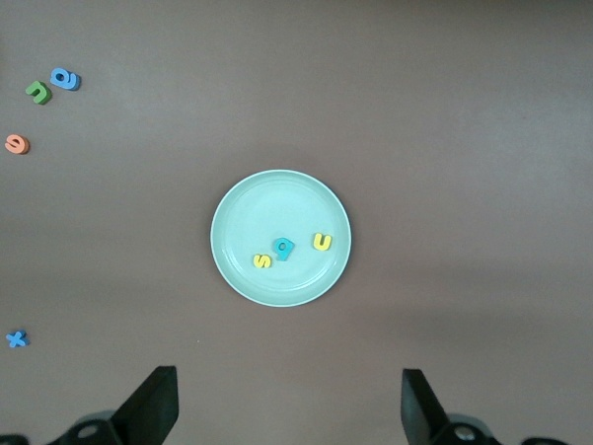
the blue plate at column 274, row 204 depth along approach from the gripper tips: 15.7 in
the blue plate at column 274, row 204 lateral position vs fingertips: Left 1.9 in
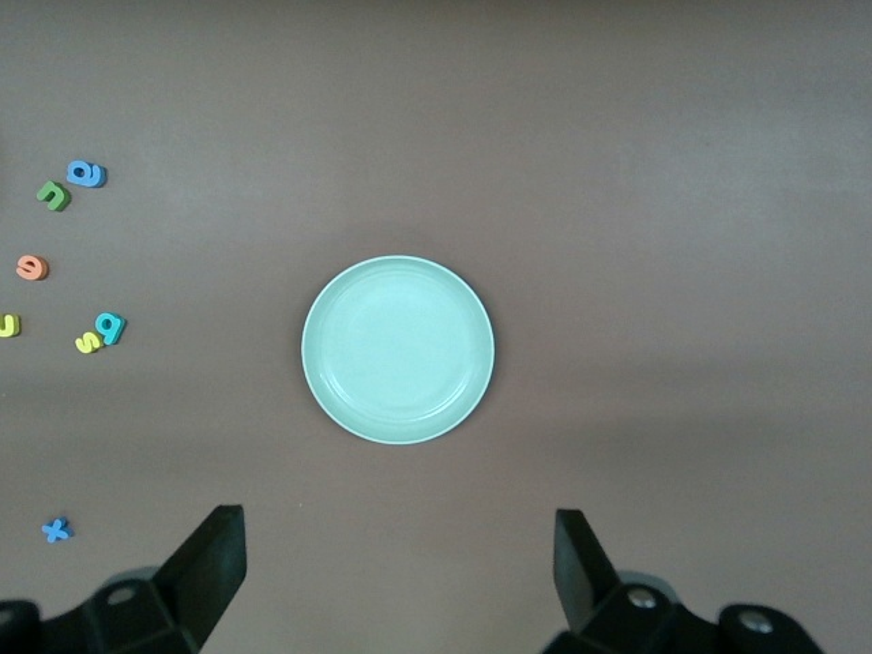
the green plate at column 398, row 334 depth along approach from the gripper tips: 15.8 in
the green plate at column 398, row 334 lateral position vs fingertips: Left 1.1 in
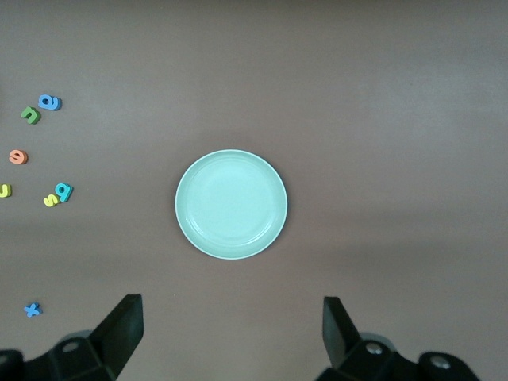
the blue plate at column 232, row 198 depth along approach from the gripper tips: 15.8 in
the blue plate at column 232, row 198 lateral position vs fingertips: Left 1.1 in
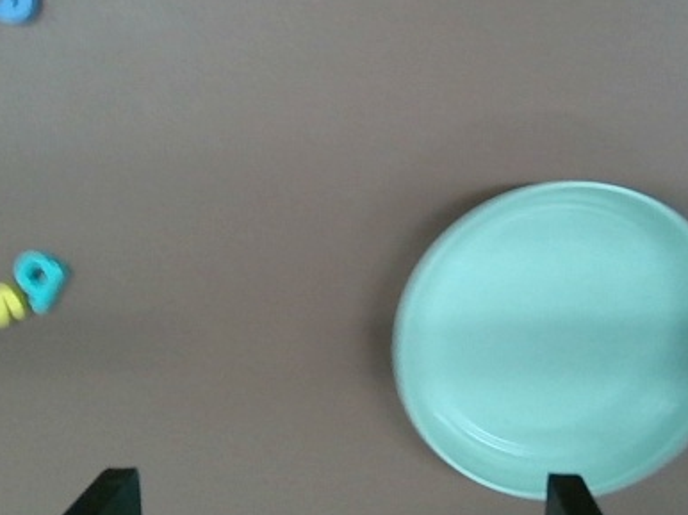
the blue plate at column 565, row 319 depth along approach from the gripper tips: 10.0 in
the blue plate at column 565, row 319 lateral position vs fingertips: Right 4.6 in
